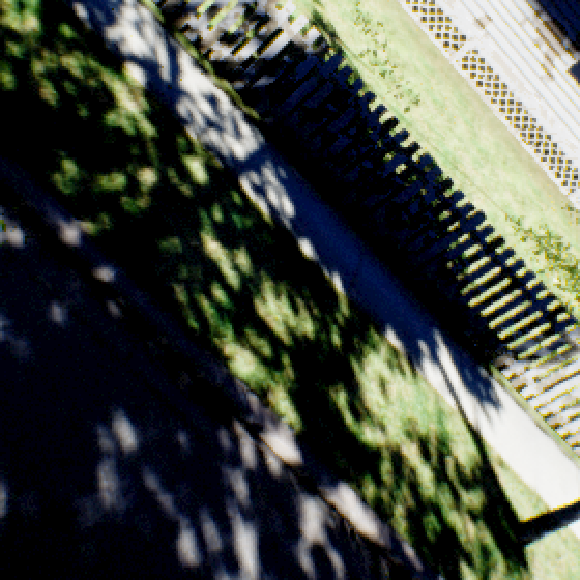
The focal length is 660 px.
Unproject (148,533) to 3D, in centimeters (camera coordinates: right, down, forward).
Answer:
(-82, 140, 435)

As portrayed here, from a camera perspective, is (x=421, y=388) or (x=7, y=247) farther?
(x=421, y=388)

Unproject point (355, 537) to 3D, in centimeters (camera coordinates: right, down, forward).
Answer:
(53, 186, 549)

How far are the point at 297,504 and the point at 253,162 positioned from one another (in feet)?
11.4

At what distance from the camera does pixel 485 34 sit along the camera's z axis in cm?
1569

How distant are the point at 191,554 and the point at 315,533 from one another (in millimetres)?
1137

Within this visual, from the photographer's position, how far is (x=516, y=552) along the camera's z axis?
678 centimetres

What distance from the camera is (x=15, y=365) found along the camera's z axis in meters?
4.27

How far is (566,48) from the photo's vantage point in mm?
15287

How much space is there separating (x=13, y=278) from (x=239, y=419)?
1.92 meters

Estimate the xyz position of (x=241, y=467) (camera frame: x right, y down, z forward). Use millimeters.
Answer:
(-323, 1223, 5097)

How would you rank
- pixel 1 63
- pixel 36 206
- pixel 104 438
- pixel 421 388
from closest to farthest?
pixel 104 438 → pixel 36 206 → pixel 1 63 → pixel 421 388

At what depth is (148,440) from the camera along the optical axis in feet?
15.3

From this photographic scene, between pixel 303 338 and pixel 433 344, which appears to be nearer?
pixel 303 338

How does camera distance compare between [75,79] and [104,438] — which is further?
[75,79]

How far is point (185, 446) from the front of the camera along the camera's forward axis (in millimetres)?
4845

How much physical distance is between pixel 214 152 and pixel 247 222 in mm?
850

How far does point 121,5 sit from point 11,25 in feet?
5.38

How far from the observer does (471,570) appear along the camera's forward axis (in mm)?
6138

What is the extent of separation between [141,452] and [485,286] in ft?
16.3

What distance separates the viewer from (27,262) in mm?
4679

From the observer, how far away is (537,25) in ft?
49.9

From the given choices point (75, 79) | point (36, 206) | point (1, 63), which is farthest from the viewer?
point (75, 79)
